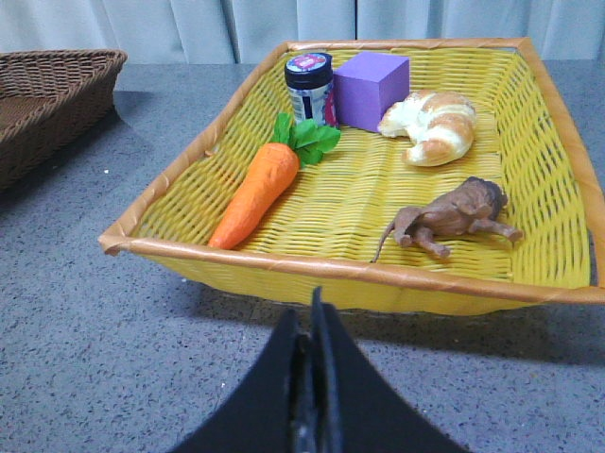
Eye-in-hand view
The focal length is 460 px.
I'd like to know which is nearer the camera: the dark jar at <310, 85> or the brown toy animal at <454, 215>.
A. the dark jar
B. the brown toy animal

B

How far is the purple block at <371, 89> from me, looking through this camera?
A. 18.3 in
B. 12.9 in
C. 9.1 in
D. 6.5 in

A

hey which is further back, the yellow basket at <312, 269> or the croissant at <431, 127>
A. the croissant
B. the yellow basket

A

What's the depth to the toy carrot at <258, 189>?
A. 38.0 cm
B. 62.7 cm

A

